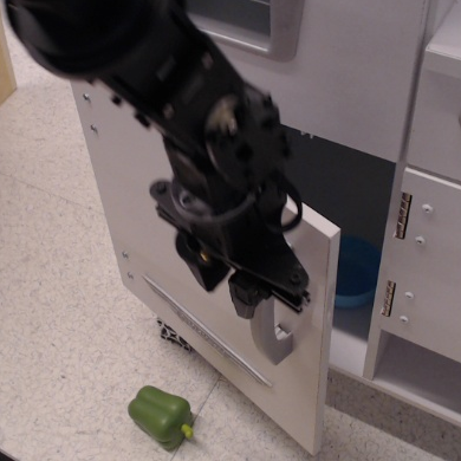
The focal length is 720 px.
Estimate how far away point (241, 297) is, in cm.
37.7
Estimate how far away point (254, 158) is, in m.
0.296
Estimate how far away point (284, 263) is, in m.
0.354
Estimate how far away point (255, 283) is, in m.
0.365
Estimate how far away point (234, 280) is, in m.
0.371
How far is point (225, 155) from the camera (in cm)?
27.6
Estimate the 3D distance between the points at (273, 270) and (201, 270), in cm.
6.0
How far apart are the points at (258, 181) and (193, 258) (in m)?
0.091
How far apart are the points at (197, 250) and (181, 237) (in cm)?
1.1
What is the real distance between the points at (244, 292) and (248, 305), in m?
0.015
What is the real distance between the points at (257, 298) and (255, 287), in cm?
1.2
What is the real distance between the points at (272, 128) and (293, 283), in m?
0.082
